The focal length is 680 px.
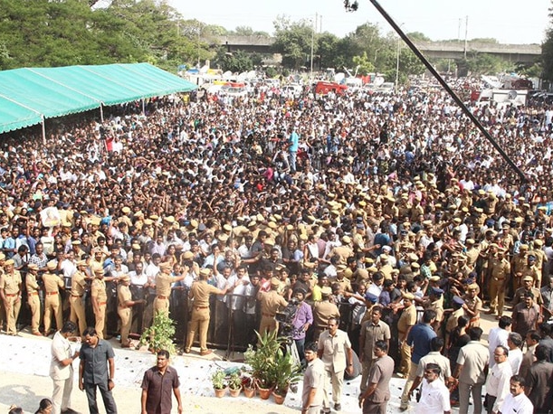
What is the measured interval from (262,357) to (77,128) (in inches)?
822

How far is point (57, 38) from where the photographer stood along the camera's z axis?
1557 inches

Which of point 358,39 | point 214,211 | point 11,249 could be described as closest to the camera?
point 11,249

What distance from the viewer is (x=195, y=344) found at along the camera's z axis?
9654mm

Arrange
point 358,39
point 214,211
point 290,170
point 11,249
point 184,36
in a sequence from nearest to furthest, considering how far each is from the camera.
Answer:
point 11,249, point 214,211, point 290,170, point 184,36, point 358,39

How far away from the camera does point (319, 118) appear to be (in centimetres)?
2948

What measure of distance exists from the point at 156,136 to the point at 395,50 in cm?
5975

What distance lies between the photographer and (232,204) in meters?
14.1

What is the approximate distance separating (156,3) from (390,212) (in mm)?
49714

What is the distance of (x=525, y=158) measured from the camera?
20863mm

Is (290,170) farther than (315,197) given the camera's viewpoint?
Yes

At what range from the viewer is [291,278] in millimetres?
9704

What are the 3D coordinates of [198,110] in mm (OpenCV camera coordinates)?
(-3705, -4584, 32481)

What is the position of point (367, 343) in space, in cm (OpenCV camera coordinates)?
(103, 156, 783)

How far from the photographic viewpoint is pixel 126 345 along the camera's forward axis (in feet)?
30.9

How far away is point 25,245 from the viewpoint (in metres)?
10.8

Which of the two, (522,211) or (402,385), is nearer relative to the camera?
(402,385)

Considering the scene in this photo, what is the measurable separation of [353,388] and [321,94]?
36.6 metres

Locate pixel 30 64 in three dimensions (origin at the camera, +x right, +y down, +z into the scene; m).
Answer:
(-13.63, -7.89, 37.58)

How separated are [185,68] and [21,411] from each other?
166ft

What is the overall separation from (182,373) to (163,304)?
0.99 meters

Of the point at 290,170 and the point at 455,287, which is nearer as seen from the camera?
the point at 455,287

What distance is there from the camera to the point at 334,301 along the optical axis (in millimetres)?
8661
